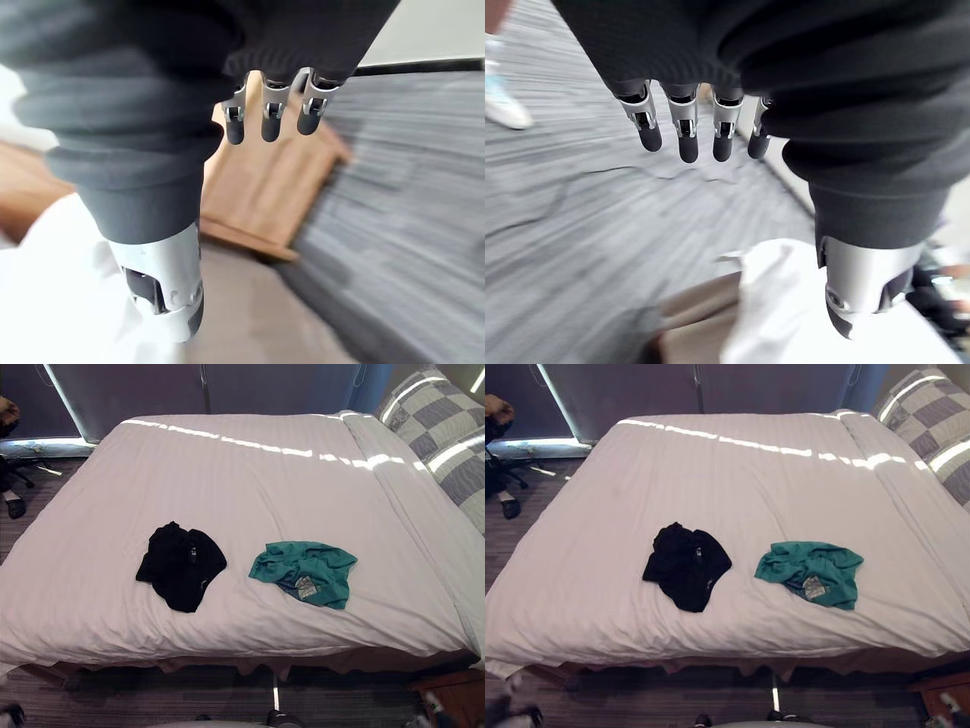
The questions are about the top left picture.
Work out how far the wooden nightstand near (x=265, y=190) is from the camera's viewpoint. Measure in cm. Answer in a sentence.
In this image, the depth of the wooden nightstand near (x=265, y=190) is roughly 66 cm.

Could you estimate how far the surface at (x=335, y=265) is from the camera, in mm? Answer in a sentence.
From the lens, the surface at (x=335, y=265) is about 621 mm away.

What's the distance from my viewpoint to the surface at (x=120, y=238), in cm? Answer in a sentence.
The estimated depth of the surface at (x=120, y=238) from the camera is 7 cm.

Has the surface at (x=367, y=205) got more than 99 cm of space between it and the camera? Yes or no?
no

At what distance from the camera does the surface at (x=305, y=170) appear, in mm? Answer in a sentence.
The z-distance from the camera to the surface at (x=305, y=170) is 698 mm.

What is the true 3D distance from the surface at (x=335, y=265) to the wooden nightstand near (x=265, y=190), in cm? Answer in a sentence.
Taking depth into account, the surface at (x=335, y=265) and the wooden nightstand near (x=265, y=190) are 27 cm apart.

